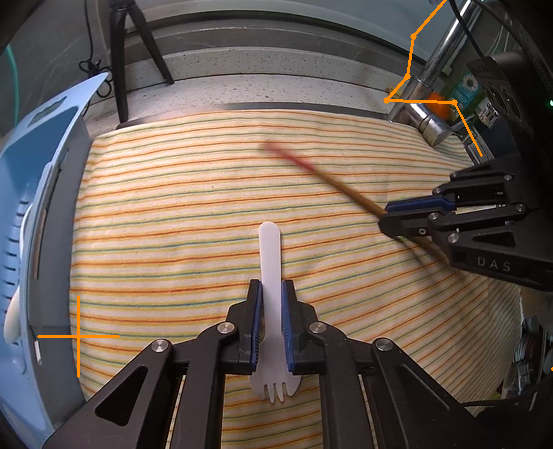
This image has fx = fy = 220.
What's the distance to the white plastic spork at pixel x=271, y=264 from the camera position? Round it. ~13 cm.
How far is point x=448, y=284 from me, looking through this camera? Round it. ~14 cm.
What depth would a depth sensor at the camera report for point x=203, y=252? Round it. ~13 cm.
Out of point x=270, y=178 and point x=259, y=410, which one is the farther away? Point x=270, y=178.
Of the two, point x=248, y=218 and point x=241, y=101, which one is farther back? Point x=241, y=101.
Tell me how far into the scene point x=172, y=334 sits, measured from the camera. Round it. ~10 cm.
